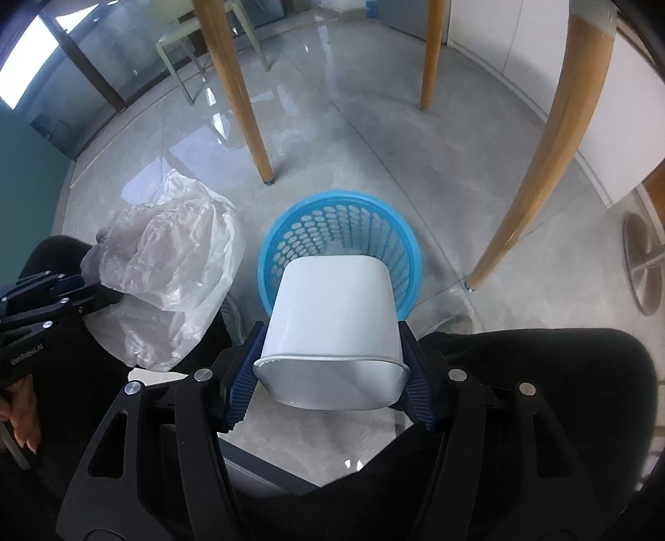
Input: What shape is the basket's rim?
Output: Round
Input: Give me the range from the camera to the spot at (201, 74). I need it in millimeters.
Output: 1169
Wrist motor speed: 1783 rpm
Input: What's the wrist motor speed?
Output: The wrist motor speed is 1783 rpm.
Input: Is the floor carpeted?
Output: No, the floor is shiny grey tile.
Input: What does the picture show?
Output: A black gripper holds a white container over a blue basket on a shiny grey tiled floor, with a crumpled plastic bag to the left and wooden furniture legs nearby.
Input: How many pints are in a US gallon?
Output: 8 pints
